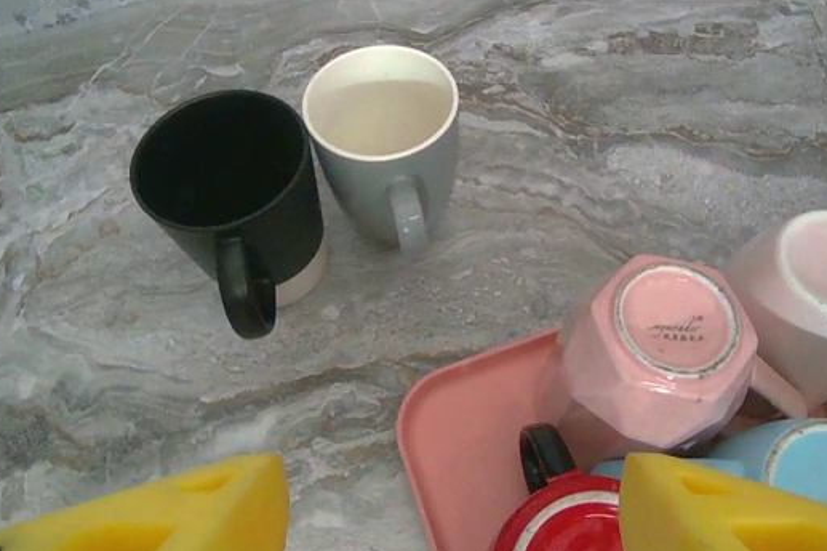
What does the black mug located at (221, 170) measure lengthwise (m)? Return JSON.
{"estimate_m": 0.121}
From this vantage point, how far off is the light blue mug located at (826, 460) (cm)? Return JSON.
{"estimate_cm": 21.7}
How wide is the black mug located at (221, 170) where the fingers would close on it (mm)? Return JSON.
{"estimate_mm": 78}
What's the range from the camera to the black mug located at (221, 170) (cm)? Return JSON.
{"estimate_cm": 34.8}
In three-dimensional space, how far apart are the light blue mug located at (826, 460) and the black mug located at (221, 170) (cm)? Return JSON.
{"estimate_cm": 31.2}
